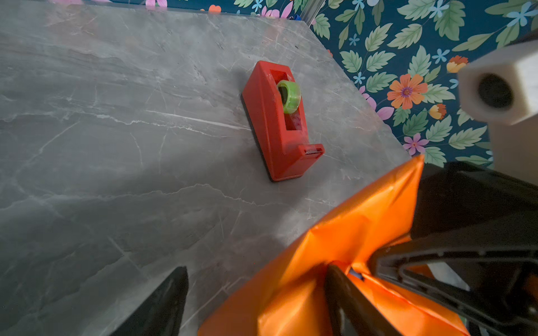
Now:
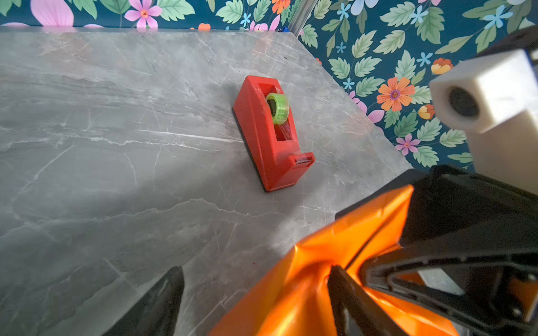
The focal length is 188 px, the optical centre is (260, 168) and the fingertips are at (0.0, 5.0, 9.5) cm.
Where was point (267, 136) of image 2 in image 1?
[276, 124]
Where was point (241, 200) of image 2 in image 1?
[246, 189]
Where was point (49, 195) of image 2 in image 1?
[53, 170]
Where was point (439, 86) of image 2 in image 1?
[470, 74]
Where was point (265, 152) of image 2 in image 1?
[274, 140]
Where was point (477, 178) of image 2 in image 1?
[496, 175]
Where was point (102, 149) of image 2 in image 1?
[108, 127]
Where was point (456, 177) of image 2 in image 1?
[474, 173]
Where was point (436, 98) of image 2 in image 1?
[464, 87]
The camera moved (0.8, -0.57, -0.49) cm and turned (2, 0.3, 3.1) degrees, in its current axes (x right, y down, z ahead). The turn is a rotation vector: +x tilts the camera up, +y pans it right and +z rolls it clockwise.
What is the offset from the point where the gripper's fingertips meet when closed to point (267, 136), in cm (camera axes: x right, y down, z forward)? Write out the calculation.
Match in image 1: (276, 124)
Lens distortion: small
Corrected for the turn = (276, 124) rotated by (-2, -0.3, -3.1) degrees = (273, 130)
Disparity in x = 273 - 267 = 6 px, too small to triangulate
Depth ≈ 25.6 cm
Right of the camera ≈ 1.0 cm
Down from the camera ≈ -4.1 cm
Offset = (right, down, depth) - fingertips = (1.0, -4.1, 25.6) - (0.0, 5.0, 9.5) = (1.0, -9.1, 16.1) cm
Between the fingers? no
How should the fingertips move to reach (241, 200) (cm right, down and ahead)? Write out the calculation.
Match in image 1: (246, 189)
Lens distortion: small
Corrected for the turn = (246, 189) rotated by (-2, -0.3, -3.1) degrees = (246, 196)
Disparity in x = 246 - 241 = 5 px, too small to triangulate
Depth ≈ 25.1 cm
Right of the camera ≈ -2.6 cm
Down from the camera ≈ 4.0 cm
Offset = (right, down, depth) - fingertips = (-2.6, 4.0, 25.1) - (0.0, 5.0, 9.5) = (-2.6, -1.0, 15.6) cm
Between the fingers? no
